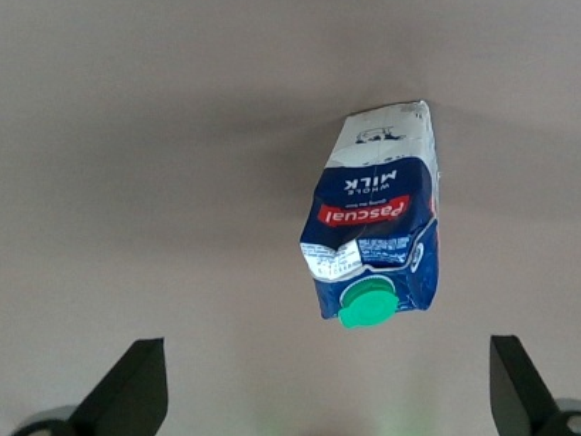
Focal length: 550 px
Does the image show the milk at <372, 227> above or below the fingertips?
Above.
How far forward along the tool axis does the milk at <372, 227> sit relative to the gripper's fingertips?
0.151 m.
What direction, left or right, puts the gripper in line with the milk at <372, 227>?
Right.
